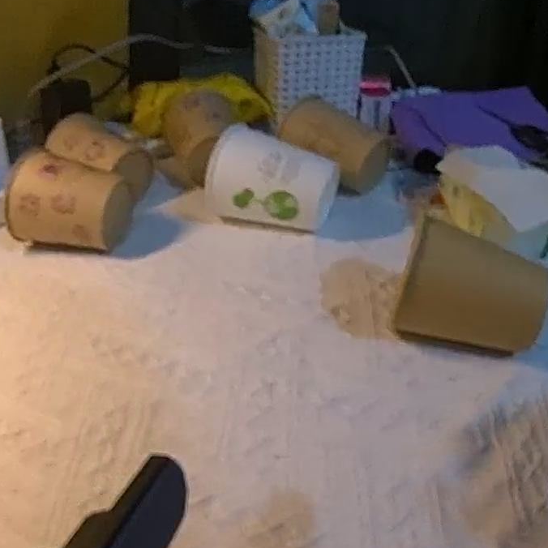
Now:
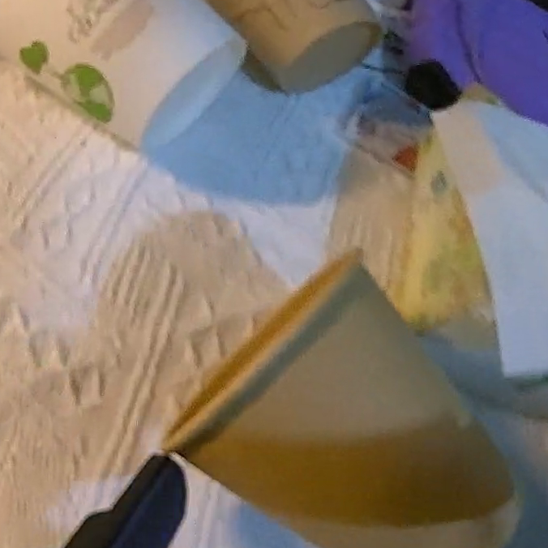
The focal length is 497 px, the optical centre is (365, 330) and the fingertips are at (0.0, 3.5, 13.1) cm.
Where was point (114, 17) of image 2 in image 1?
[284, 165]
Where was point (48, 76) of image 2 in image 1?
[254, 205]
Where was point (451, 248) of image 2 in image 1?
[472, 206]
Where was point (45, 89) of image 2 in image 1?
[243, 220]
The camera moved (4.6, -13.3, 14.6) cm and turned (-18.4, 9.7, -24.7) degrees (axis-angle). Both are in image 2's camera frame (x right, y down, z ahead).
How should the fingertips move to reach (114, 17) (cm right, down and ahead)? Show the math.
Same point in image 1: (284, 165)
Lens distortion: too large to triangulate
Depth by eye: about 11.8 cm
Right of the camera: about -7.8 cm
Down from the camera: about -9.8 cm
From the fingertips = (right, down, depth) - fingertips = (-7.8, -9.8, 11.8) - (0.0, 3.5, 13.1) = (-7.8, -13.3, -1.3) cm
Between the fingers? no
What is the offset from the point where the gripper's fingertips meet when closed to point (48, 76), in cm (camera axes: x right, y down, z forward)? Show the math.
Same point in image 1: (254, 205)
Lens distortion: too large to triangulate
Depth by eye: about 12.9 cm
Right of the camera: about -10.9 cm
Down from the camera: about -8.8 cm
From the fingertips = (right, down, depth) - fingertips = (-10.9, -8.8, 12.9) - (0.0, 3.5, 13.1) = (-10.9, -12.3, -0.2) cm
Between the fingers? no
